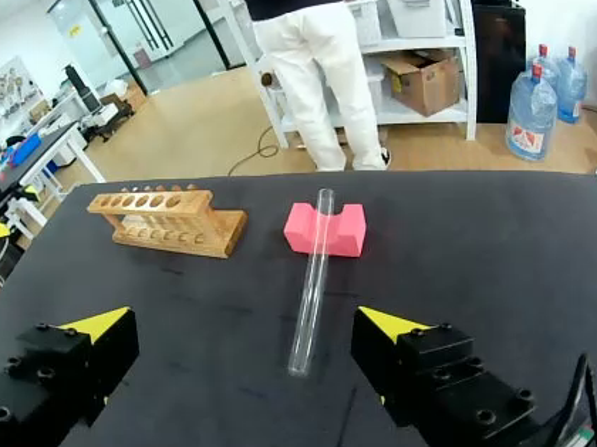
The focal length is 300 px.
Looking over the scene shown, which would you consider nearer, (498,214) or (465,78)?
(498,214)

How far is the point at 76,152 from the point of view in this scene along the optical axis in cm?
147.7

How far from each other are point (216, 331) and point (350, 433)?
6.90 inches

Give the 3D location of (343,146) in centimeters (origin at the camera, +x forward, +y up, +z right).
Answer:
(168.0, 43.6, 26.4)

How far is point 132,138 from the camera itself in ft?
9.181

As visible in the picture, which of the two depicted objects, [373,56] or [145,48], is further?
[145,48]

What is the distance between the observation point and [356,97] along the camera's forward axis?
1024mm

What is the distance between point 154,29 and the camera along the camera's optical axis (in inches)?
120.07

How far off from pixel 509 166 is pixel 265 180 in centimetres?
140.8

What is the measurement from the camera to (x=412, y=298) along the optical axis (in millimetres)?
270

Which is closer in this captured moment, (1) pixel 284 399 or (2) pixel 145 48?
(1) pixel 284 399

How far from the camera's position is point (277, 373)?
0.837 feet

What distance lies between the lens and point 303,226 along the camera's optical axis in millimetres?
321

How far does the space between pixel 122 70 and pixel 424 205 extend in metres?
4.777

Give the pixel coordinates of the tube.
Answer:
(310, 281)

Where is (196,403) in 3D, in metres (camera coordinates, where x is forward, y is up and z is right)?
(0.247, -0.182, -0.093)

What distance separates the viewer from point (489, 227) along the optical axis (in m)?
0.290

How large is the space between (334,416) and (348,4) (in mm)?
1322
